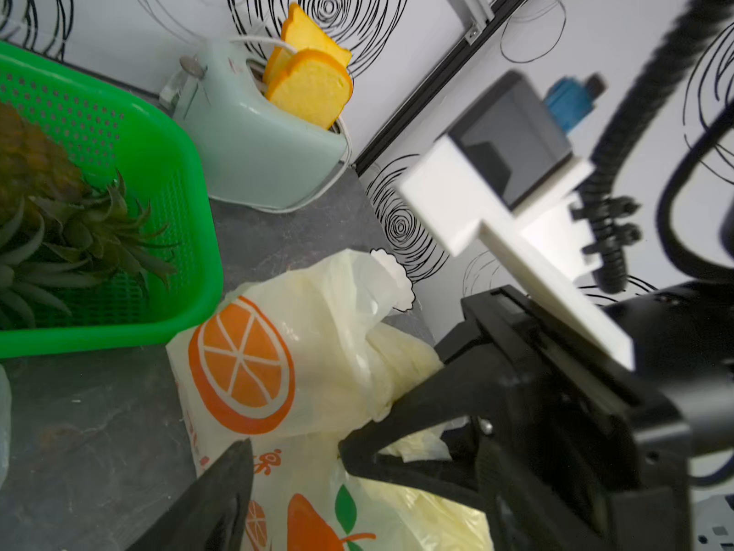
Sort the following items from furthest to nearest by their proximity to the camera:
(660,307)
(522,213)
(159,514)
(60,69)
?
(60,69) > (159,514) > (660,307) > (522,213)

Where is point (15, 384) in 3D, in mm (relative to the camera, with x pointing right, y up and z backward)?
(-283, -81, -243)

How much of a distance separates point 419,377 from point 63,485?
301 mm

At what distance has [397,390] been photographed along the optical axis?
0.129m

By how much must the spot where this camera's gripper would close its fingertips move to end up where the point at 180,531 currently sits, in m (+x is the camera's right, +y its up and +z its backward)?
(-0.036, 0.004, 0.035)

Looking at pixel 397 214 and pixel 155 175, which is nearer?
pixel 155 175

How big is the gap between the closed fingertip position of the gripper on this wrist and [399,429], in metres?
0.031

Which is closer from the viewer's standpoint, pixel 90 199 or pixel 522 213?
pixel 522 213

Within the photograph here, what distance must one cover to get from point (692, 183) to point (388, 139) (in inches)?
23.95

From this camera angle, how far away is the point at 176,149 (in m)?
0.351

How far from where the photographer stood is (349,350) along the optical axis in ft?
0.392

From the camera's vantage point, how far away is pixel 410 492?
5.25 inches

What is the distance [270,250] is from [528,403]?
17.97 inches

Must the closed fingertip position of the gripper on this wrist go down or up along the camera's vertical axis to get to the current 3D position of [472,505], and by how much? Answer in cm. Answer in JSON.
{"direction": "down", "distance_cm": 3.4}

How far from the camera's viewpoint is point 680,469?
0.248 feet

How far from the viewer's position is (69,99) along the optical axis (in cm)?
30.1

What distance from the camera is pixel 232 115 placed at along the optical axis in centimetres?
36.3

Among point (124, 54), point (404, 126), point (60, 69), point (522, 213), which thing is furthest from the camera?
point (404, 126)

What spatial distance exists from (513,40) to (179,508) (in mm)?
856

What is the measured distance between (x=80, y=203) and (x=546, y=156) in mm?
345

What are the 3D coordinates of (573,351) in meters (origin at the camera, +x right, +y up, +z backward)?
(0.069, -0.024, -0.103)

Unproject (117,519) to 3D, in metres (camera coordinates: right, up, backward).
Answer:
(-0.204, -0.186, -0.247)

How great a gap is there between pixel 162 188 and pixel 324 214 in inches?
12.78

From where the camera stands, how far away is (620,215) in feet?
0.357

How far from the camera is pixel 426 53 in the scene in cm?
69.7

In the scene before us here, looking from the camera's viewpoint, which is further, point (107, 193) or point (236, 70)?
point (236, 70)

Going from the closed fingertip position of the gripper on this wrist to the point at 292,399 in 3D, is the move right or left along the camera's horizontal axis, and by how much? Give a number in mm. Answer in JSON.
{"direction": "left", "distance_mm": 32}
